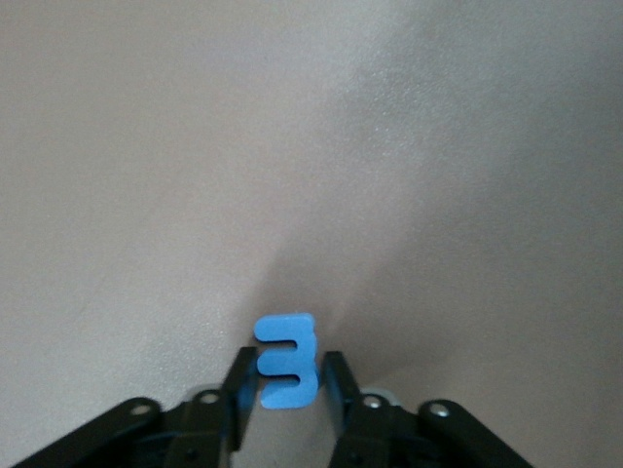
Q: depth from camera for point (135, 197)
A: Around 16 centimetres
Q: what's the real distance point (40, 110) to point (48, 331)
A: Around 10 centimetres
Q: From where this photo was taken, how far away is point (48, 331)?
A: Around 17 centimetres
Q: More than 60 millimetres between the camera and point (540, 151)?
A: Yes
